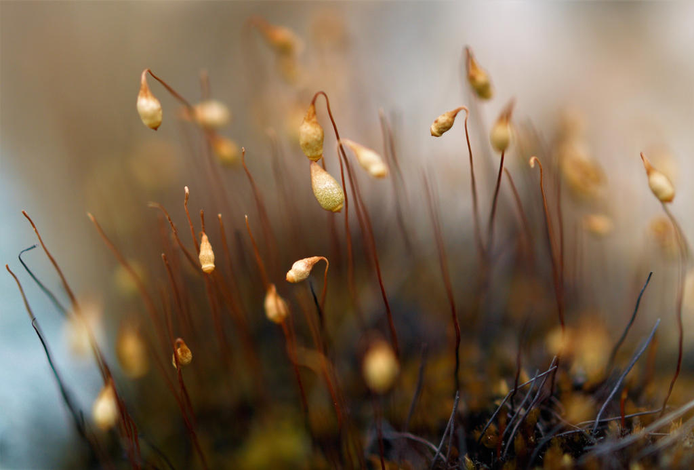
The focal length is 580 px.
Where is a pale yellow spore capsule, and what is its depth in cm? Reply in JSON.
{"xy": [148, 105], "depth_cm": 3.0}
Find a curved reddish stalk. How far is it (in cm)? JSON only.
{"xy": [98, 358], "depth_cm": 3.3}
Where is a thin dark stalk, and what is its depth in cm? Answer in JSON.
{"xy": [624, 375], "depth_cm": 3.1}
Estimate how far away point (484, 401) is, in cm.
3.6
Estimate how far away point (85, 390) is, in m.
0.04
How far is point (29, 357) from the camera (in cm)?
4.2
